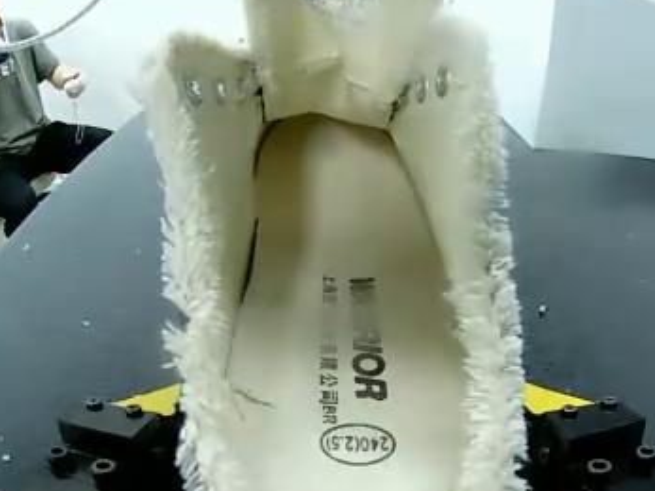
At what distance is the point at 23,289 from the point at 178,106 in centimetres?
15.9

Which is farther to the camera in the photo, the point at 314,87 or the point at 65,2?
the point at 65,2

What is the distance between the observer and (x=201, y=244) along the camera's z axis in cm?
9.2

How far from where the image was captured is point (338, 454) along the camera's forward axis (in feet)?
0.28

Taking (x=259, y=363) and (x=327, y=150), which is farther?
(x=327, y=150)

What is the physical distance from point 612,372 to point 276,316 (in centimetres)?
12.4

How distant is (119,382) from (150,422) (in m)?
0.07

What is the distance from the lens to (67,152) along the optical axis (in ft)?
3.79

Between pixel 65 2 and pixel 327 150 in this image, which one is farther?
pixel 65 2

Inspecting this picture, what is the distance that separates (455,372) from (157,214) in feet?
0.60

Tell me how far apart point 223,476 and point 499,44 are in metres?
0.38

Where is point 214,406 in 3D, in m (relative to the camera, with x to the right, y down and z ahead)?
(-0.024, 0.033, 0.075)

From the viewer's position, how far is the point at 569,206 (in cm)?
20.7

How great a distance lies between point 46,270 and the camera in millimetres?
180

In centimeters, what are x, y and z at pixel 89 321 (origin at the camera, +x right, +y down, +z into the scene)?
(-10.5, 3.3, 15.0)

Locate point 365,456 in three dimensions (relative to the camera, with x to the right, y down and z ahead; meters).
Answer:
(0.008, 0.049, 0.084)

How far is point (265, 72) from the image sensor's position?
5.41 inches

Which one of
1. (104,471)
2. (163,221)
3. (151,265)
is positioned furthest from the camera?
(163,221)

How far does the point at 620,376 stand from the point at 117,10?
5.863ft

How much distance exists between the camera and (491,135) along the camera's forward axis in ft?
0.28

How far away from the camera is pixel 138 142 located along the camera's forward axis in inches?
12.53

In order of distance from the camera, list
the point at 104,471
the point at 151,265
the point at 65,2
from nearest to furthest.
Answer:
the point at 104,471 → the point at 151,265 → the point at 65,2

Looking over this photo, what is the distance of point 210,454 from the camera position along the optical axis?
6.7 cm
